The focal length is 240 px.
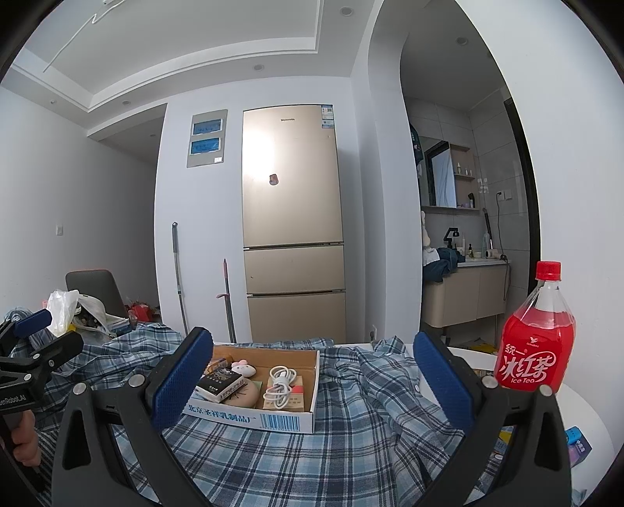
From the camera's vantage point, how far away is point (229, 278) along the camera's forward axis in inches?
67.53

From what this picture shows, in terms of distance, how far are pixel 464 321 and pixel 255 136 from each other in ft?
5.77

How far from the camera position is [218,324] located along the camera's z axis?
5.698 ft

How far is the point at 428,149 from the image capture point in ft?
5.65

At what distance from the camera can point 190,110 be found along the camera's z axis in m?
1.62

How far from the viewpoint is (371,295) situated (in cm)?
162.6

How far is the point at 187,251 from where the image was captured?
169.6 cm

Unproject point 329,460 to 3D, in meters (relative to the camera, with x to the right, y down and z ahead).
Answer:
(0.020, 0.221, 0.196)

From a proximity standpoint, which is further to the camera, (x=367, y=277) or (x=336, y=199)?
(x=367, y=277)

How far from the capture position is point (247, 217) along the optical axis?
120.4 cm

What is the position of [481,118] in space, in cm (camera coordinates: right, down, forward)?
(159.9, -133.5, 152.5)

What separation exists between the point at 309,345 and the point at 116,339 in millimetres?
471

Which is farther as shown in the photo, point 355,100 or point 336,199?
point 355,100

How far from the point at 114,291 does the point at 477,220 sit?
8.723 ft

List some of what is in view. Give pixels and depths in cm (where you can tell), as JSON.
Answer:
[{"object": "blue plaid shirt", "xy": [351, 448], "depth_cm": 21.4}, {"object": "shallow cardboard box", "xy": [249, 421], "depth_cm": 24.7}, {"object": "black tissue pack", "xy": [222, 383], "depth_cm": 28.6}, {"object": "red ice tea bottle", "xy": [534, 339]}, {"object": "white cable", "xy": [279, 383]}]

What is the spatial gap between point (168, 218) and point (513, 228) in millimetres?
2799

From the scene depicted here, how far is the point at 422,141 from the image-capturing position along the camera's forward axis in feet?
5.59

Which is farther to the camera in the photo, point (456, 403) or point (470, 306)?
point (470, 306)
